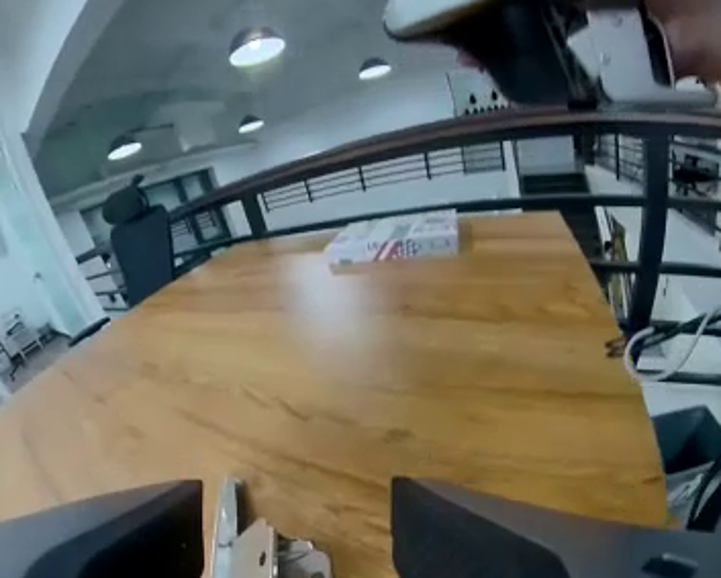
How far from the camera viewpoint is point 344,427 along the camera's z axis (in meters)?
0.258

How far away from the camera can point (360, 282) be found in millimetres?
542

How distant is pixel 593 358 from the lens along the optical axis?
0.275 metres

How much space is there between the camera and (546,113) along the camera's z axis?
684 mm

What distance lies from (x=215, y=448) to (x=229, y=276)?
0.582 meters

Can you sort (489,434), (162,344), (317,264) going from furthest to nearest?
(317,264), (162,344), (489,434)

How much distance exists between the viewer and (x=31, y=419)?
1.094ft

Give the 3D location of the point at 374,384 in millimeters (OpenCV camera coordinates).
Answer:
(16, 96, 304)

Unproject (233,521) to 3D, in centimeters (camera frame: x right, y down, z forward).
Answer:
(-8.7, 16.9, 17.3)

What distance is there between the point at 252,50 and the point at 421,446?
3.441 m

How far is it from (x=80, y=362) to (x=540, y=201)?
1.193 m

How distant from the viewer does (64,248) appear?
195.0cm

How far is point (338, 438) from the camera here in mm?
249

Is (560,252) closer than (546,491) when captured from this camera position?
No

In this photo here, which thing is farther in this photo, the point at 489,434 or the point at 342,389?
the point at 342,389

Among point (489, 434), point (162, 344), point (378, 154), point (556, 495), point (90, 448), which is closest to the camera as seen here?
point (556, 495)

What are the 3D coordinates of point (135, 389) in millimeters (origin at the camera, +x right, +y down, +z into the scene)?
(-335, 144, 372)

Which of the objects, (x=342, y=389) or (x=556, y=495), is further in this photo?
(x=342, y=389)

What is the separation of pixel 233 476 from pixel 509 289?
40.8 cm

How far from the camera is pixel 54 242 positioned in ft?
6.139

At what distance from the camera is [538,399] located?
0.809 feet

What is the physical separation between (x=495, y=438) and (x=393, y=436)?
0.269 ft

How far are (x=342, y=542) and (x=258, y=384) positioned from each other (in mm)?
212
